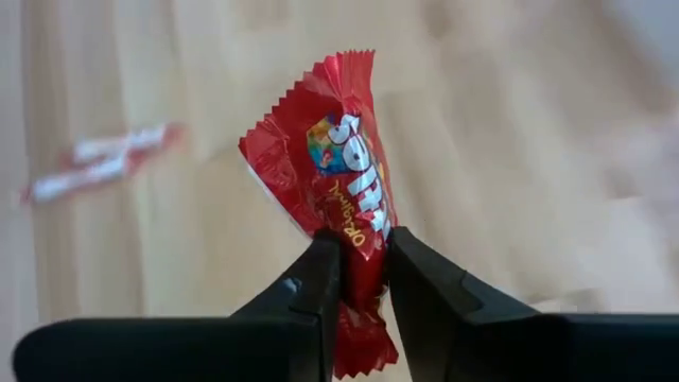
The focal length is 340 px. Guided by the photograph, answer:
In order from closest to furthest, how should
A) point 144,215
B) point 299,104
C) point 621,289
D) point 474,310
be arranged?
1. point 474,310
2. point 299,104
3. point 621,289
4. point 144,215

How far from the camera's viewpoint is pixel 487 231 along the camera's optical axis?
21.0 centimetres

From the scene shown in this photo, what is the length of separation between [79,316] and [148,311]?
4.5 cm

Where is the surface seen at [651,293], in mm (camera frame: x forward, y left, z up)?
(195, -179, -59)

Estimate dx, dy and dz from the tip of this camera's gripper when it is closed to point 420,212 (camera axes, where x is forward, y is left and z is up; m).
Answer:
(0.106, -0.041, 0.004)

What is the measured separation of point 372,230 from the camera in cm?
9.9

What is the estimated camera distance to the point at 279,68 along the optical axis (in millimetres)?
247

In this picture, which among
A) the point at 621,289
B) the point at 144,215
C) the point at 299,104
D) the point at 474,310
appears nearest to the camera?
the point at 474,310

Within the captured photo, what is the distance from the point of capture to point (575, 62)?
23.2cm

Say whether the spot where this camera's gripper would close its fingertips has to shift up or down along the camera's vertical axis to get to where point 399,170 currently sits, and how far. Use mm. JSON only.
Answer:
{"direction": "up", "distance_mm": 31}

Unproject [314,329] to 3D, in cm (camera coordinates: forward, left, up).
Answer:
(5.1, 0.3, -2.1)

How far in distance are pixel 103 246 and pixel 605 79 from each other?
0.351 meters

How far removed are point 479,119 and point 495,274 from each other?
99 mm

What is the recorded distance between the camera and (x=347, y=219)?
0.100 metres

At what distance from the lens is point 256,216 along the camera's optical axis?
22.2cm

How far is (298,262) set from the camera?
8.1 cm

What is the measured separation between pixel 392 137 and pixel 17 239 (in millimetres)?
261

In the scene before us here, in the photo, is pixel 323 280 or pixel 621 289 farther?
pixel 621 289

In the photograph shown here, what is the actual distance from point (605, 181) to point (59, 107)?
1.241 ft

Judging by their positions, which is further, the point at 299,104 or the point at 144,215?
the point at 144,215

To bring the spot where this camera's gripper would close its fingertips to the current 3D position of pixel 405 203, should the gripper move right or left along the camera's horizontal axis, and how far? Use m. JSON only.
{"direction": "right", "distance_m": 0.032}

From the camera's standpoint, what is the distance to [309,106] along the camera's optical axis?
0.107m

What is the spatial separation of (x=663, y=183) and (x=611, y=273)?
67 mm

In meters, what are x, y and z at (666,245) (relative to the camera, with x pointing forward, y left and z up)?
(0.200, -0.193, -0.033)

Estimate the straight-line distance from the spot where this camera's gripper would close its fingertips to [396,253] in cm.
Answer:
1.4

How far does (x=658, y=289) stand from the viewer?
0.639ft
